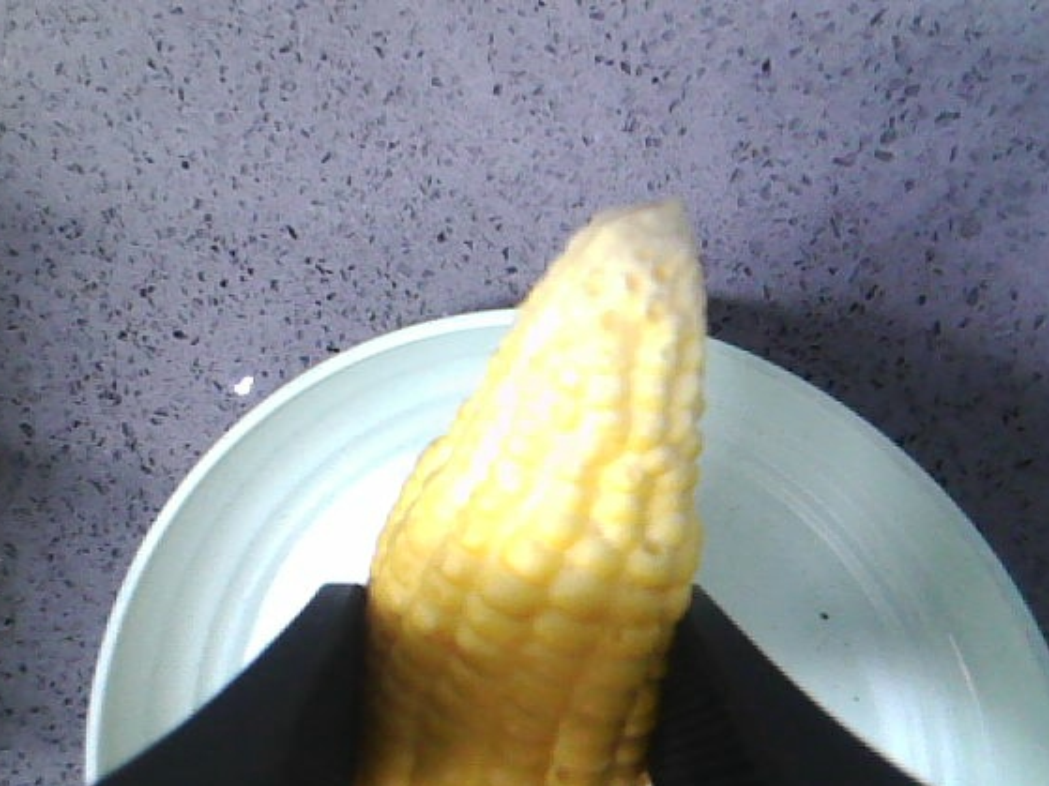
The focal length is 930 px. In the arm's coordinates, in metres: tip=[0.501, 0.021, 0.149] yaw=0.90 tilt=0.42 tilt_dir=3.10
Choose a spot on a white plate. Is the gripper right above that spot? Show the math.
White plate: at (841, 558)
Spot straight below the gripper: (516, 655)
Offset right in the image ≈ 0.046 m
Offset up in the image ≈ 0.005 m
Image right, in the arm's axes = (cos(yaw), sin(yaw)) = (cos(0.90), sin(0.90)) = (0.622, 0.783)
Image up, in the arm's axes = (-sin(yaw), cos(yaw)) = (-0.783, 0.622)
Move = offset right × image right + offset up × image up = 0.046 × (0.622, 0.783) + 0.005 × (-0.783, 0.622) = (0.025, 0.039) m
Goal = tip + move = (0.501, 0.021) + (0.025, 0.039) = (0.526, 0.060) m
Distance to move = √(0.025² + 0.039²) = 0.046 m
Lined up (within 0.02 m)? 0.046 ≥ 0.02, so no
